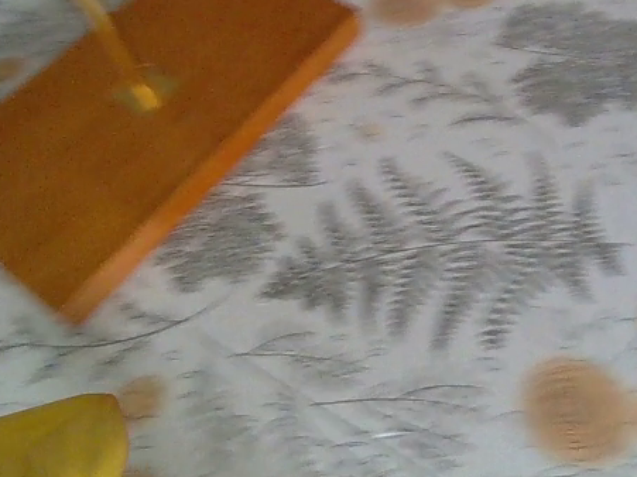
Operator: Quick sanity check: is the board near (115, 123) closer than 0.1 meters to the end effector tips?
Robot: no
